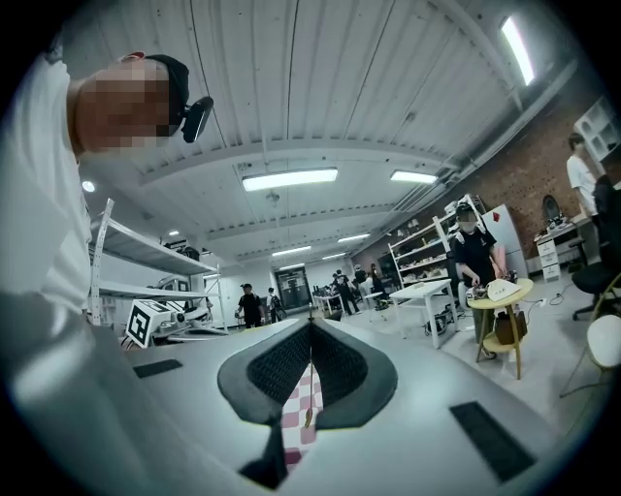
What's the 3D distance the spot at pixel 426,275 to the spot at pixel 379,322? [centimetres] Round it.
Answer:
191 centimetres
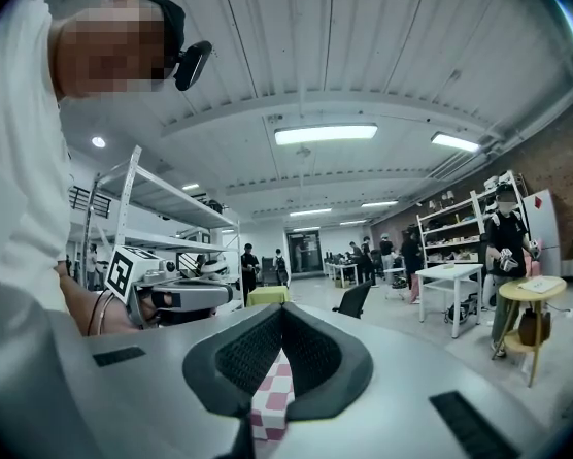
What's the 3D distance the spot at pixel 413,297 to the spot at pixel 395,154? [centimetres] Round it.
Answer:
293 centimetres
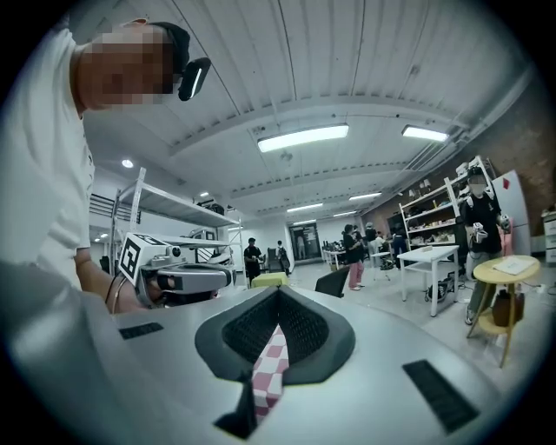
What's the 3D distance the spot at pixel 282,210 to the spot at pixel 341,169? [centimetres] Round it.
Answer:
238 centimetres
